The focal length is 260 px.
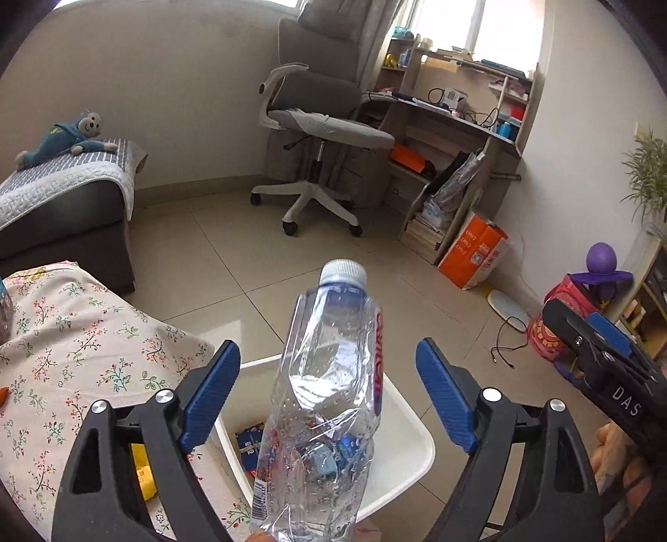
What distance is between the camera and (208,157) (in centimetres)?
106.9

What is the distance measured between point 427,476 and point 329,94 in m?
1.47

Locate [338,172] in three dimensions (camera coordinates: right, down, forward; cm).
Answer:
(5.7, -60.6, 142.7)

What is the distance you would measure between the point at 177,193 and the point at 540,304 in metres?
1.92

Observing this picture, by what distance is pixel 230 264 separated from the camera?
81.8 cm

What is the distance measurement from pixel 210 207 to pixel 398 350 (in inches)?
39.15

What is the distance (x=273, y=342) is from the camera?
0.63 meters

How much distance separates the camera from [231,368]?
0.10 meters

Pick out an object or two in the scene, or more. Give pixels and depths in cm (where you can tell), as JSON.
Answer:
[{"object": "white trash bin", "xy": [413, 442], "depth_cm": 26.6}, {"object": "crumpled clear plastic water bottle", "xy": [329, 396]}, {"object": "yellow packet", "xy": [142, 471]}, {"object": "floral cloth", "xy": [75, 346]}]

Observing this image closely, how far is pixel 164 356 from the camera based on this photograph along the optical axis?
27.1 cm

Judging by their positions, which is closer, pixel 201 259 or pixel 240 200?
pixel 201 259

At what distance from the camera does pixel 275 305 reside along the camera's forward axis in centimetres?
73.0

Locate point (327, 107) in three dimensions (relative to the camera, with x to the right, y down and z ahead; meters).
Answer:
(-0.005, -0.820, 1.059)

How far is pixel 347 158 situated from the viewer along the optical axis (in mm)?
1366

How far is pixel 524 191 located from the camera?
37.22 inches

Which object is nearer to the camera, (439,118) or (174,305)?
(174,305)

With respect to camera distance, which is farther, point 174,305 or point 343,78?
point 343,78

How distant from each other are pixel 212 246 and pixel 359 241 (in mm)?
635
